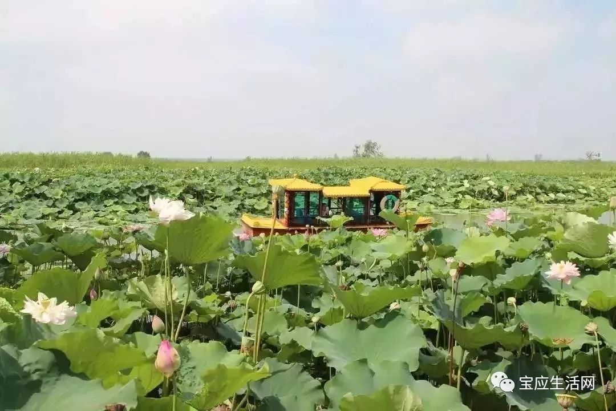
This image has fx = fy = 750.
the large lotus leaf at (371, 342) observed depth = 335.6 centimeters
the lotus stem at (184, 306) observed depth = 308.9 centimeters
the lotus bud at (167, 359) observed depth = 229.3 centimeters
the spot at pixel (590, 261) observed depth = 424.9 centimeters
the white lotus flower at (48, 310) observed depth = 268.0 centimeters
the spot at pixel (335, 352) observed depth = 323.8 centimeters
